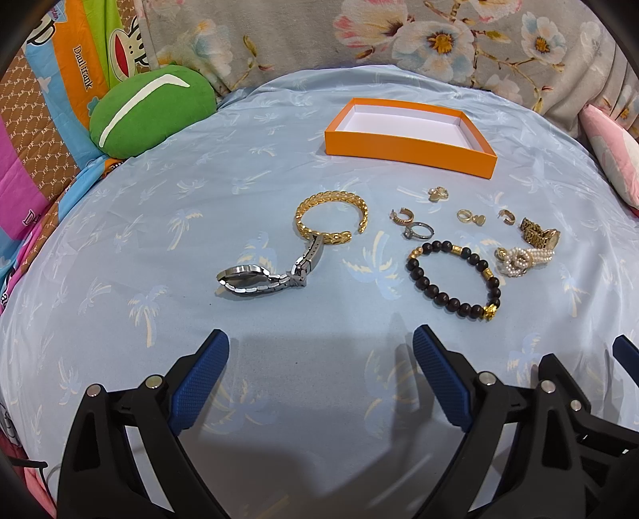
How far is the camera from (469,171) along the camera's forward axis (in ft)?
0.767

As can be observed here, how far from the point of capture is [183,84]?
1.462 feet

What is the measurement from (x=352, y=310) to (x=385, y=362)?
3.7 centimetres

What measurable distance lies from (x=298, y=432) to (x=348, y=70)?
0.606 m

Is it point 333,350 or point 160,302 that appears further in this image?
point 160,302

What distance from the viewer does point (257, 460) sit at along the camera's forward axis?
8.6cm

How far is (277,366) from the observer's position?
120 mm

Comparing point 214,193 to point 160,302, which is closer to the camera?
point 160,302

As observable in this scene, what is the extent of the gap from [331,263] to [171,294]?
0.120 meters

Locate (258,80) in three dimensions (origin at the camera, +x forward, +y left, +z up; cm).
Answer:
(52.5, 16.4, 48.6)

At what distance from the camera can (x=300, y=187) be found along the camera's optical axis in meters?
0.232

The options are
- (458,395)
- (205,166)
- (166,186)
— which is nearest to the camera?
(458,395)

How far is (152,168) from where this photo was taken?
0.342 metres

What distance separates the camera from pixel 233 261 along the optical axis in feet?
0.571

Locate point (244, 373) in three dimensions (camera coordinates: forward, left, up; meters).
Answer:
(0.118, 0.040, -0.061)

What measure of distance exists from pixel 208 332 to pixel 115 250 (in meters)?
0.176

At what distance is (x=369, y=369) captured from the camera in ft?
0.377

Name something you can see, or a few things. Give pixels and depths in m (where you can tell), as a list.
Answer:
- floral blanket [399, 36]
- orange box [407, 144]: 0.240 m
- green plush cushion [151, 107]: 0.404 m
- dark bead bracelet [453, 279]
- silver watch [255, 277]: 0.147 m
- gold cuff bracelet [331, 217]
